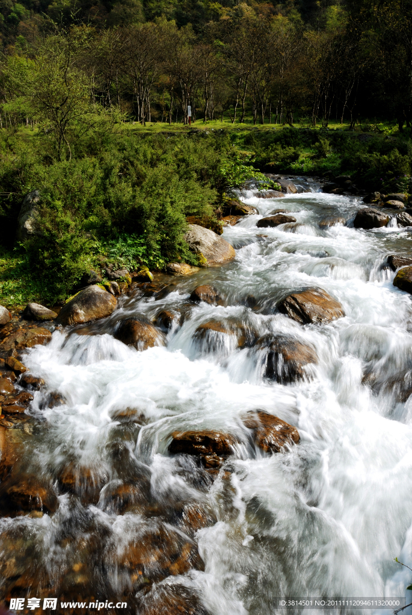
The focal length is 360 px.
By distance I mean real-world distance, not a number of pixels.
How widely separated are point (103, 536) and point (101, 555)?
0.21 meters

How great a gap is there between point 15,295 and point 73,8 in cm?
9563

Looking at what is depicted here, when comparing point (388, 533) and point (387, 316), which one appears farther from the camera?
point (387, 316)

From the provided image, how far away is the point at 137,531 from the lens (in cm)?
432

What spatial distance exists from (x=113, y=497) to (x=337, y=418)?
3.64 metres

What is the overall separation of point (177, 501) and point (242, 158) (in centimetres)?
2397

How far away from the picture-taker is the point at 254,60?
45438 millimetres

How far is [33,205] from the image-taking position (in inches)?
423

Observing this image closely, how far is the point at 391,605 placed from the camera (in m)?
3.76

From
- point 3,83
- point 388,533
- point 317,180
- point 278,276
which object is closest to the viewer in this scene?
point 388,533

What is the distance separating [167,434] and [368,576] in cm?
308

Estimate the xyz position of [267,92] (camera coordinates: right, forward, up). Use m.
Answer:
(8.00, 47.38, 28.03)

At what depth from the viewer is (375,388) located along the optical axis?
252 inches

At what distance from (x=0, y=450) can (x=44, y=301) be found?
4952mm

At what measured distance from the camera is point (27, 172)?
12297mm

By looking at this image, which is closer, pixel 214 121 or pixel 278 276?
pixel 278 276

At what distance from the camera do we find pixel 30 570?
13.0ft

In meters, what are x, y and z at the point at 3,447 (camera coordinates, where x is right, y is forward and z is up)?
(-3.02, 5.42, -2.08)

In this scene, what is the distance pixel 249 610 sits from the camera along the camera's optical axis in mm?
3744

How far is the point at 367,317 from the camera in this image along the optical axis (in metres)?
8.23

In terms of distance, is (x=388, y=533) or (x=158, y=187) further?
(x=158, y=187)

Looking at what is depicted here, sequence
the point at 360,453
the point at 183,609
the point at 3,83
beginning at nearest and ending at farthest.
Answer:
the point at 183,609
the point at 360,453
the point at 3,83

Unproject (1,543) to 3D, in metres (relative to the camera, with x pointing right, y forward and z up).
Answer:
(-2.37, 4.21, -2.74)
